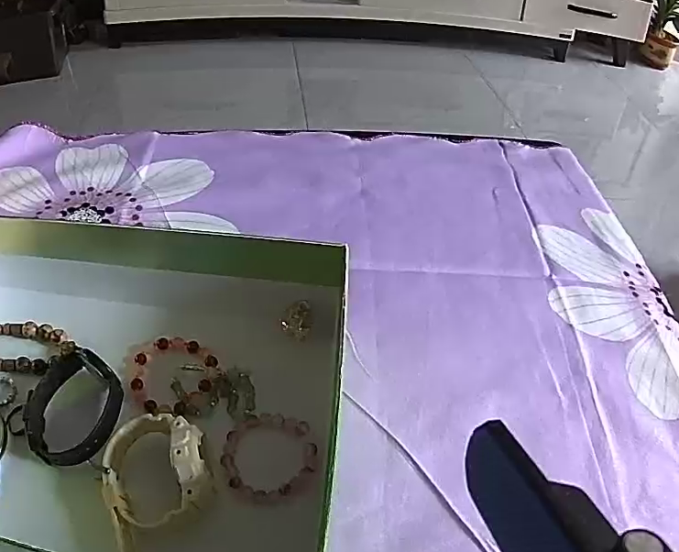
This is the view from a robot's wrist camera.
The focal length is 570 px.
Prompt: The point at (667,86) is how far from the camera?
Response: 6.7 ft

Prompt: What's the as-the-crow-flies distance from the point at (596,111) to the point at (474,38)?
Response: 1.7 ft

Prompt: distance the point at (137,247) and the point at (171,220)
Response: 0.4 ft

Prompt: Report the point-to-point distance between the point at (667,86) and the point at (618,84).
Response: 1.1 ft

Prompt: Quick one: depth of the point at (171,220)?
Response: 1.5 ft

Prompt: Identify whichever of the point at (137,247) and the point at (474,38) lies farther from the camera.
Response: the point at (474,38)

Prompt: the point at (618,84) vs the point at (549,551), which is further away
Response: the point at (618,84)

